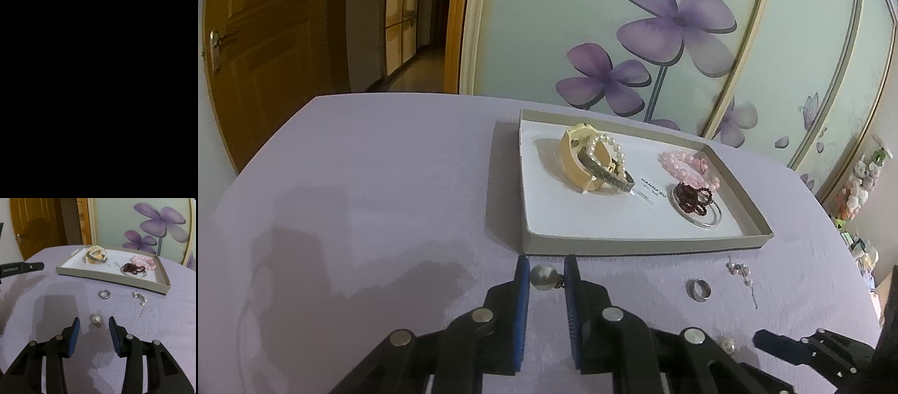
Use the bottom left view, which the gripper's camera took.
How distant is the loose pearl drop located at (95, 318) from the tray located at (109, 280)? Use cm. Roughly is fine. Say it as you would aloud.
ten centimetres
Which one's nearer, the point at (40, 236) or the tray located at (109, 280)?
the tray located at (109, 280)
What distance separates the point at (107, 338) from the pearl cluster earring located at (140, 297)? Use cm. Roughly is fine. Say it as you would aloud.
eleven centimetres
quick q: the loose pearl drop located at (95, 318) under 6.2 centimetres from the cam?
no
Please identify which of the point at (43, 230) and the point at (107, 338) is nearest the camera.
the point at (107, 338)
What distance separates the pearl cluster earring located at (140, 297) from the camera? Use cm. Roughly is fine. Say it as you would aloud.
eighteen centimetres
